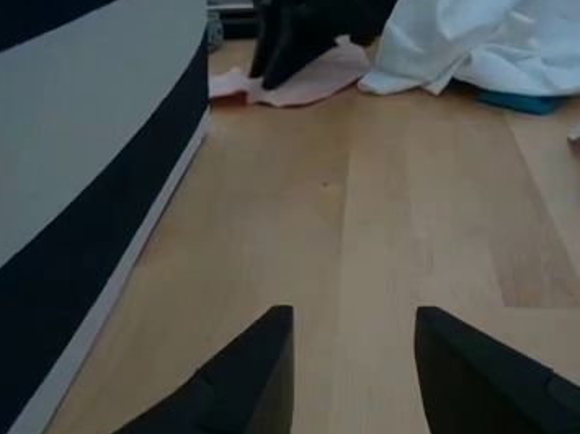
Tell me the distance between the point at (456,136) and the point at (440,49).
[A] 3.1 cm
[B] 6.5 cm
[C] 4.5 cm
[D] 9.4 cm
[D] 9.4 cm
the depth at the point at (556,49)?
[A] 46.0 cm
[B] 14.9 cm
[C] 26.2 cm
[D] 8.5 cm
[A] 46.0 cm
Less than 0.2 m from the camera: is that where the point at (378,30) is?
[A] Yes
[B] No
[B] No
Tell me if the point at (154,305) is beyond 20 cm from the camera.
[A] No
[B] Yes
[B] Yes
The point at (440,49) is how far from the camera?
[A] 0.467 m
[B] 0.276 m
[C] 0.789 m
[A] 0.467 m
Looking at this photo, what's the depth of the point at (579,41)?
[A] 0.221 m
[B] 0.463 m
[B] 0.463 m
